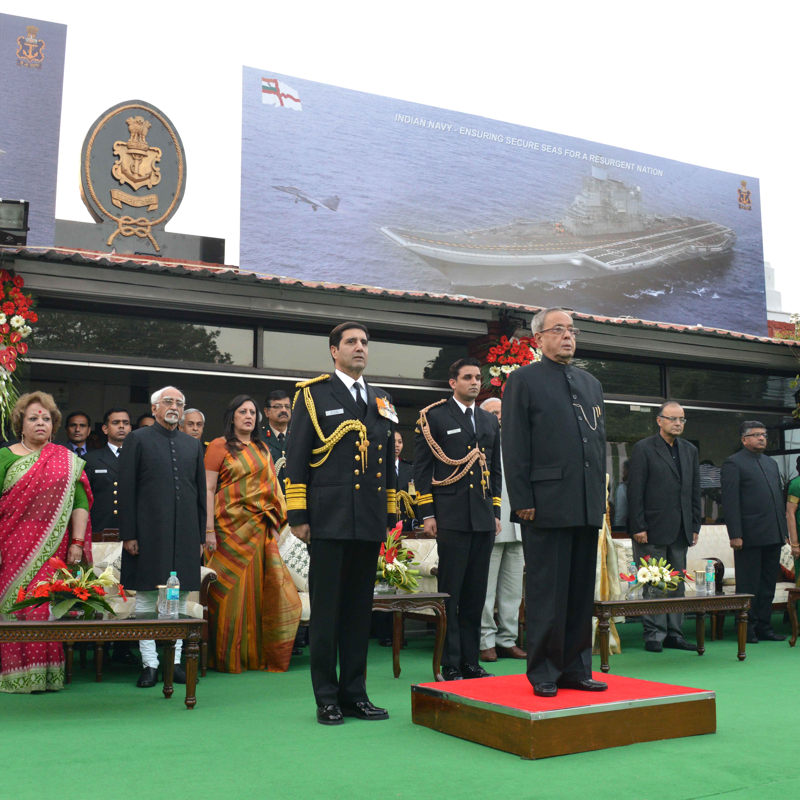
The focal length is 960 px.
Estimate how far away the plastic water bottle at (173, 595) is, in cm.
528.1
